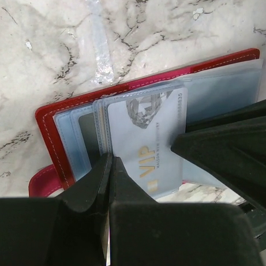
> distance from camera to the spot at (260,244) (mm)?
354 millimeters.
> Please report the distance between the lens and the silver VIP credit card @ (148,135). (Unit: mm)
152 millimeters.
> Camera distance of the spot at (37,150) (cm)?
13.8 centimeters.
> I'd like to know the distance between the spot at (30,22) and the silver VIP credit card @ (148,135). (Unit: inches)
3.7 inches.
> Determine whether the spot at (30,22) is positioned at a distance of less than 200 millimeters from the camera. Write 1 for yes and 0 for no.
1
